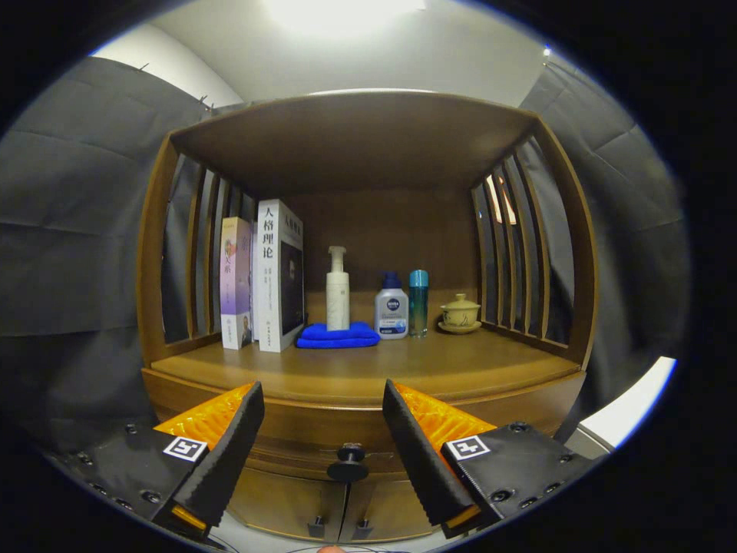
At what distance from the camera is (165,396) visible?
0.627 feet

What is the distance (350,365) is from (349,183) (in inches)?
16.63

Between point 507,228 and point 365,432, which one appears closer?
point 365,432

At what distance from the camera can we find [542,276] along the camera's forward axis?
0.994 ft

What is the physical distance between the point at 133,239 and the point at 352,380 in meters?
0.859

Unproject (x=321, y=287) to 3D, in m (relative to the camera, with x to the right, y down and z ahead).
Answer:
(-0.102, 0.028, 0.540)

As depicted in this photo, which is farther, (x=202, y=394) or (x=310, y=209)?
(x=310, y=209)

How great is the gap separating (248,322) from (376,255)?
31.2 centimetres

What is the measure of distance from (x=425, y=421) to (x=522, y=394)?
6.86 inches

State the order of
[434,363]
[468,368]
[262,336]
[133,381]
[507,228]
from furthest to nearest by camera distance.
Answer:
[133,381] → [507,228] → [262,336] → [434,363] → [468,368]

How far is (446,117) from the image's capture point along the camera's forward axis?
27.4 cm

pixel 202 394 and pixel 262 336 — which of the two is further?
pixel 262 336

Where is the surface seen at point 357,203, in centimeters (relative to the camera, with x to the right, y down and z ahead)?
(-2.1, -19.2, 55.9)

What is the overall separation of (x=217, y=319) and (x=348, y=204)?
0.398 m

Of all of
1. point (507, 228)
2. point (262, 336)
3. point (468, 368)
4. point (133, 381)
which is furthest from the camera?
point (133, 381)

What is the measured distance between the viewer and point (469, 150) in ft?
1.201

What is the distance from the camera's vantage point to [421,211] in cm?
55.8

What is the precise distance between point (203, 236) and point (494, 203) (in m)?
0.558

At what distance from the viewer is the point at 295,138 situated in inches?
12.57

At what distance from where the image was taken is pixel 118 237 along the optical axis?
49.6 centimetres

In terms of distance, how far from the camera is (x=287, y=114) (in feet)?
0.833

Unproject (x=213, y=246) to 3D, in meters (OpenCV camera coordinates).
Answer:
(-0.262, -0.062, 0.367)

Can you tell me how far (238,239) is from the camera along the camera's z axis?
34.7 centimetres
